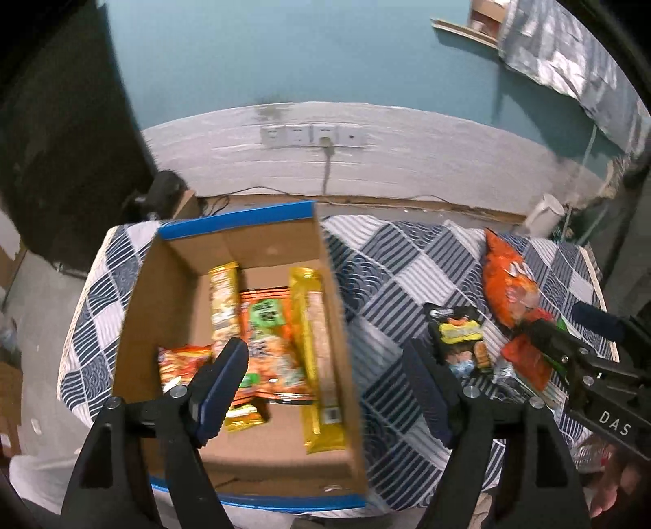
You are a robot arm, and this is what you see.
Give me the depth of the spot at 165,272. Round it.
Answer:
approximately 12 inches
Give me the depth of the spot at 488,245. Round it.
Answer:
approximately 12 inches
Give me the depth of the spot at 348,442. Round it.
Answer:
approximately 8 inches
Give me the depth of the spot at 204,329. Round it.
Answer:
approximately 12 inches
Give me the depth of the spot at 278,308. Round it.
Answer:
approximately 11 inches
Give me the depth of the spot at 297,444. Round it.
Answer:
approximately 9 inches
